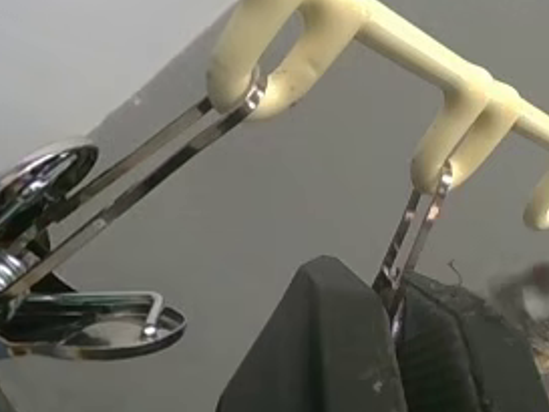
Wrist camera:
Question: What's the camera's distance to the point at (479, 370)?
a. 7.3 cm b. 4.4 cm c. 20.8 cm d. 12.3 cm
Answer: a

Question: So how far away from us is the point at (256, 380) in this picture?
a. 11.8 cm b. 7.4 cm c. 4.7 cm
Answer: b

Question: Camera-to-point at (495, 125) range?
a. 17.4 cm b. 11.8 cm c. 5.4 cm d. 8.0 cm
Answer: b

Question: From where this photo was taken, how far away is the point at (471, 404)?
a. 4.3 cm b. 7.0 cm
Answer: b

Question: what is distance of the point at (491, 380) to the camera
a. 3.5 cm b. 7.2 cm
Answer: b

